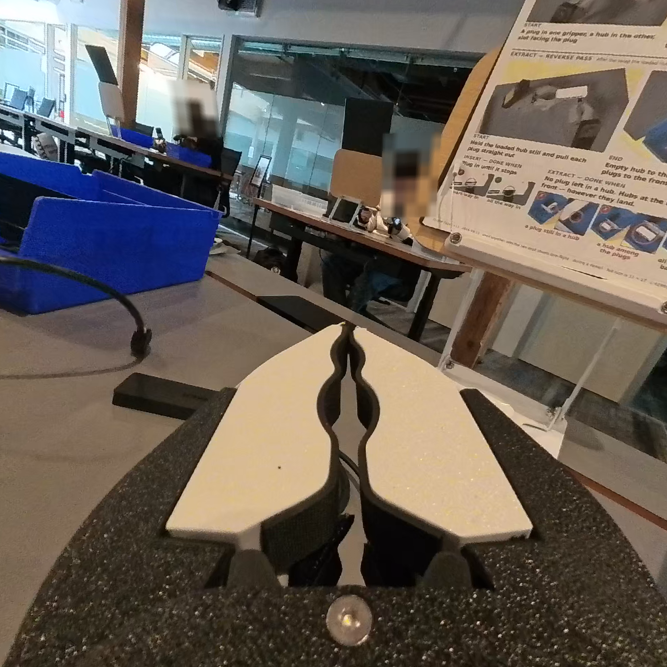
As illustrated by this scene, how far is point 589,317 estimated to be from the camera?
3.23 metres

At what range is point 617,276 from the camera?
32.9cm

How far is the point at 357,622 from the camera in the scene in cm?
4.8

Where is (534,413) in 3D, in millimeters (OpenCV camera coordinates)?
(242, 99, 438)

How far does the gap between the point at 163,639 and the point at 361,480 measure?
0.123 ft

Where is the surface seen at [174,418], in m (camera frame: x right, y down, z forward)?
(-0.109, 0.061, 0.263)

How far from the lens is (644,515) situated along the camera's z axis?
0.30 m

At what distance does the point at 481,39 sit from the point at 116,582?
4610 mm

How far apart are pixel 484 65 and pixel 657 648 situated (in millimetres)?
519

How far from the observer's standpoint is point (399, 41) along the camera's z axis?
4.02 metres

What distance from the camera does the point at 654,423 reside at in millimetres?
2881

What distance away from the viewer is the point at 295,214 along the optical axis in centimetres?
212.6

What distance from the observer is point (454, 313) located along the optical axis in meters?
3.99

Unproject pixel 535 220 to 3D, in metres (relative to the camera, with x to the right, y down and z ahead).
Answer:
(0.199, -0.107, 0.371)

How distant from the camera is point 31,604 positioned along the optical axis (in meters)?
0.14

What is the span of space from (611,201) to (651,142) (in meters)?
0.06
